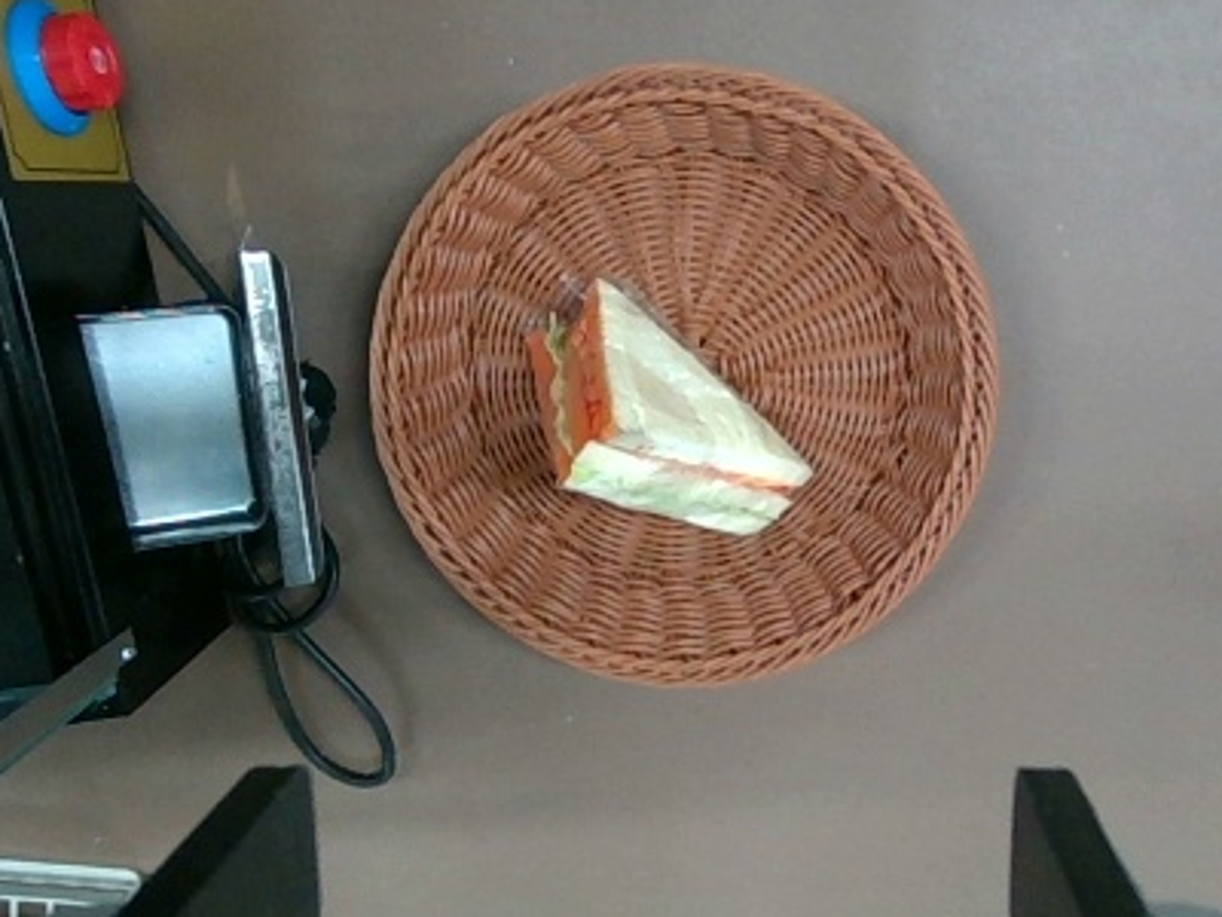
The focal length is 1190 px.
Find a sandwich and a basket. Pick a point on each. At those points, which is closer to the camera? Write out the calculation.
Sandwich: pixel (670, 423), depth ≈ 50.2 cm
Basket: pixel (878, 239), depth ≈ 57.3 cm
Comparison: 50.2 < 57.3
Closer: sandwich
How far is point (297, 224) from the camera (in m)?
0.59
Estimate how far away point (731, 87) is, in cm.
52.9
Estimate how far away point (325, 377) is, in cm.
59.3
